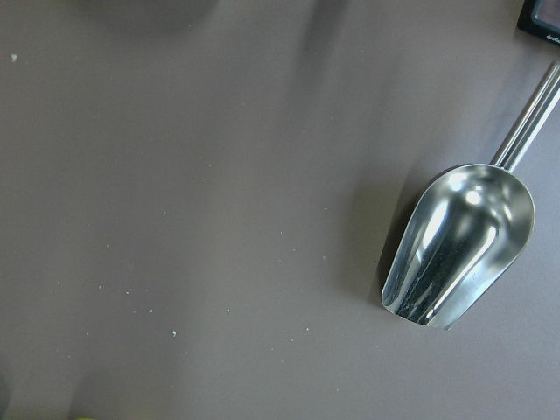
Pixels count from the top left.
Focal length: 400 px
> How far back from the lens is point (489,47)?
36.2 centimetres
> Does point (146,204) sit beyond the 20 centimetres mark from the camera?
Yep
> Estimate the distance between the camera and point (280,286).
35.1 centimetres
> Work out how far point (289,190) is from the camera's viewpoint.
34.8 centimetres
> From this vantage point, how far off is point (206,18)?
33.6 centimetres
> Estimate the distance that separates point (289,190) and point (489,47).
22.1 centimetres
> Please tell me the depth of point (451,82) as seen from the camera.
35.9 centimetres
